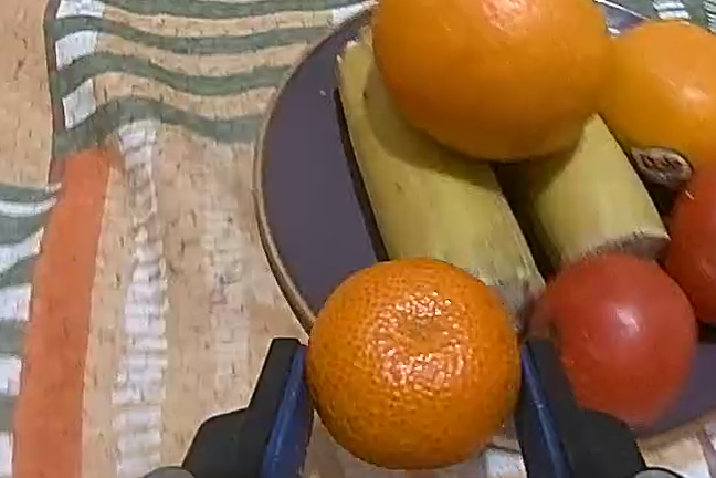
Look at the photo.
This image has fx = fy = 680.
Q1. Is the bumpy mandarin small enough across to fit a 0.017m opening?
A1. No

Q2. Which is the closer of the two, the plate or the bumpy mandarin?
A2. The bumpy mandarin

